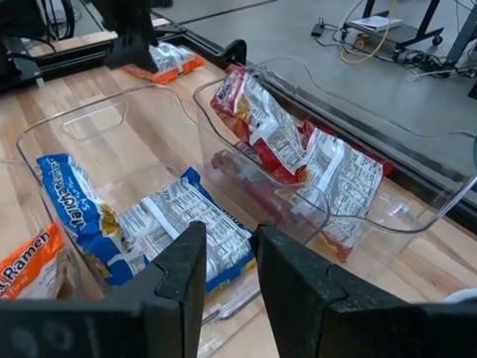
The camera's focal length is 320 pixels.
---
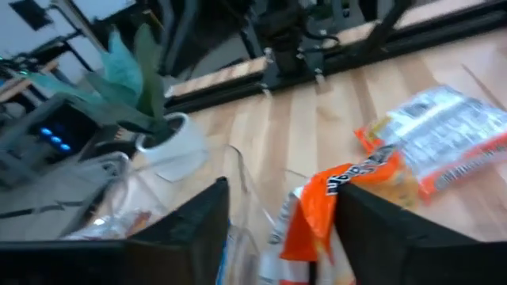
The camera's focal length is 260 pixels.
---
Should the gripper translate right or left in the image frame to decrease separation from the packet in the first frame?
left
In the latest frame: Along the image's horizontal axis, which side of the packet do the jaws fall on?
left
